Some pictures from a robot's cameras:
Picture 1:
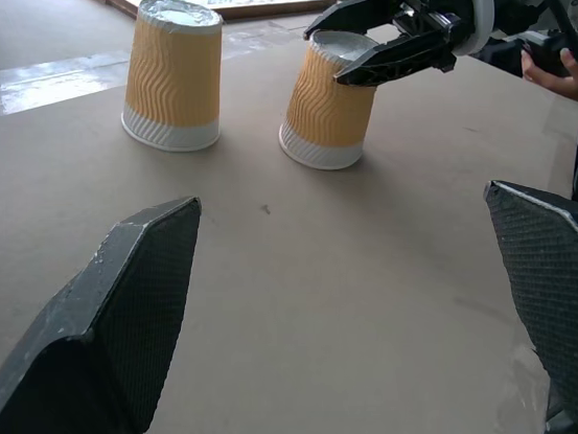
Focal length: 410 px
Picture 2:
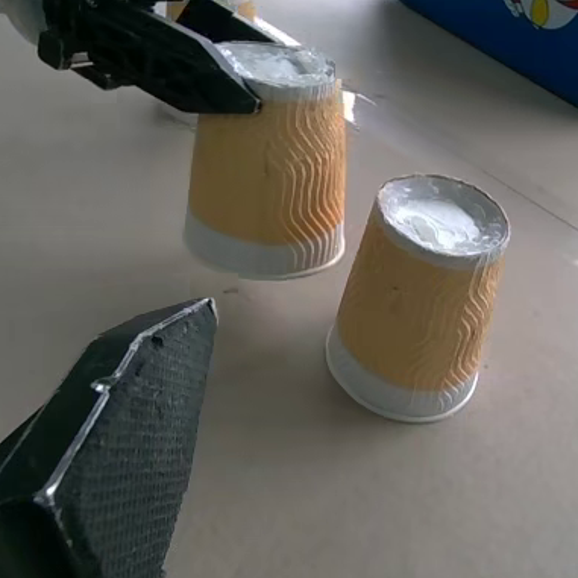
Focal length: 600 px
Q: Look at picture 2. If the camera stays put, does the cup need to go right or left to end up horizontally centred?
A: left
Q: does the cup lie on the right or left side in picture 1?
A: left
